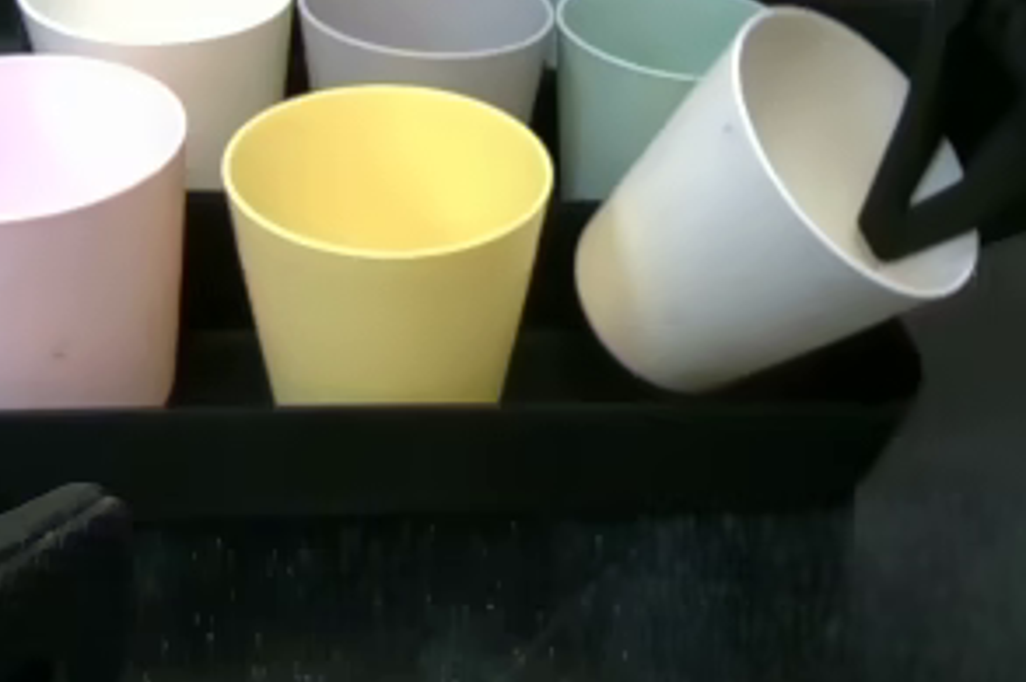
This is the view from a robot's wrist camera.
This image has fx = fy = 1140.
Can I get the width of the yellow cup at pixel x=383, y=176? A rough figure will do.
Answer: About 0.06 metres
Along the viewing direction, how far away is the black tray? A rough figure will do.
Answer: About 0.27 metres
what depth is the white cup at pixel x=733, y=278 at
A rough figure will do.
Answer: About 0.25 metres
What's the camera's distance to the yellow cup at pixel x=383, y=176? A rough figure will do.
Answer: About 0.30 metres
